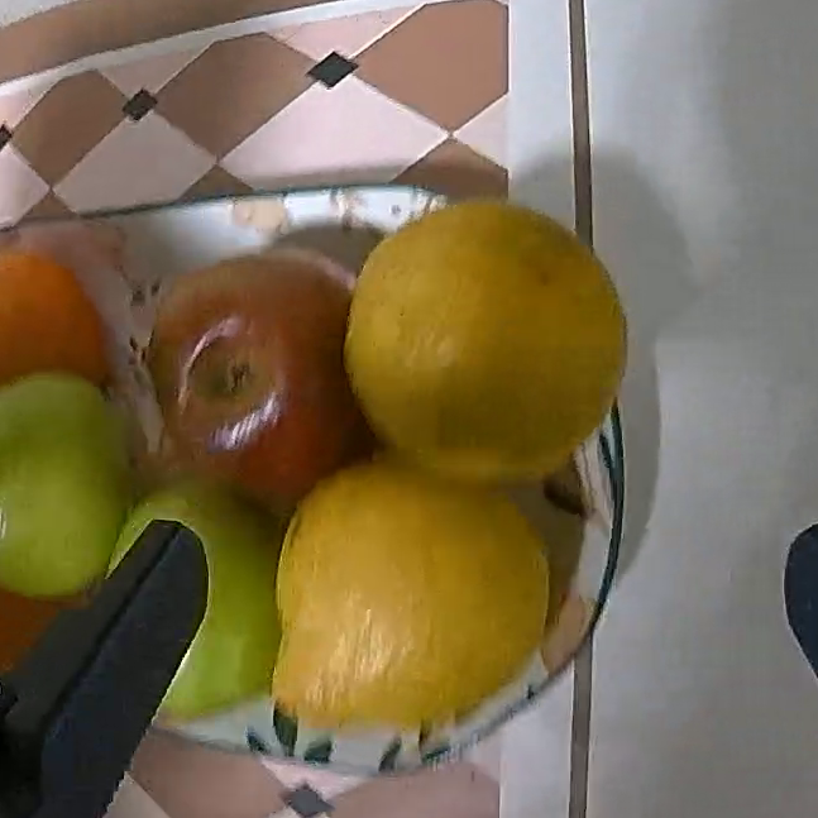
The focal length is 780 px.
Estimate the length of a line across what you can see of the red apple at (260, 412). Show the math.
True span ~ 6.1 cm
Opposite edges: (241, 254), (273, 511)
Span in the image = sqrt((273 - 241)**2 + (511 - 254)**2) = 259 px
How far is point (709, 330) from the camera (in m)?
0.208
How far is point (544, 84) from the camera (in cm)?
23.4
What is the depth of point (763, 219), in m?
0.211
